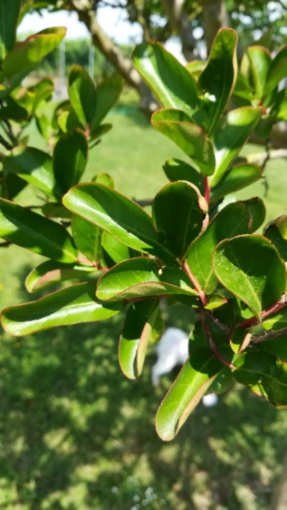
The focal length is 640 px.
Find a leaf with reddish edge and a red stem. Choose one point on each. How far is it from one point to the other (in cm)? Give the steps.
Leaf with reddish edge: pixel (142, 280), depth ≈ 33.2 cm
Red stem: pixel (194, 283), depth ≈ 34.0 cm
Offset across the image ≈ 2.8 cm
Depth offset = 34.0 - 33.2 = 0.8 cm
Straight-line distance = sqrt(offset across the image^2 + depth offset^2) = sqrt(2.8^2 + 0.8^2) = 2.9 cm
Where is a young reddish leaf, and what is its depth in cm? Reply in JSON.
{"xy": [186, 392], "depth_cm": 33.7}
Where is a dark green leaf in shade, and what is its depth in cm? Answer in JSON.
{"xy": [115, 216], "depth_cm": 33.2}
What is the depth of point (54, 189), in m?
0.401
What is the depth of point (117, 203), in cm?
33.0
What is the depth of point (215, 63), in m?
0.348
